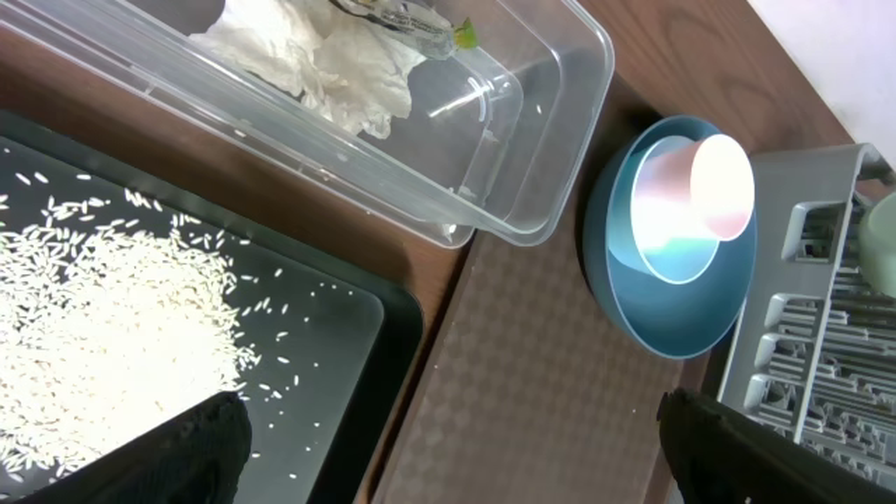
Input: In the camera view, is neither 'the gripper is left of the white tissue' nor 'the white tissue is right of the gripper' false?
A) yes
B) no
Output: B
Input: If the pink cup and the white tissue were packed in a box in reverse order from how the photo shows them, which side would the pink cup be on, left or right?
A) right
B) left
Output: B
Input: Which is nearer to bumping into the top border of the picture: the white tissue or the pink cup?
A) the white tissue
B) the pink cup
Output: A
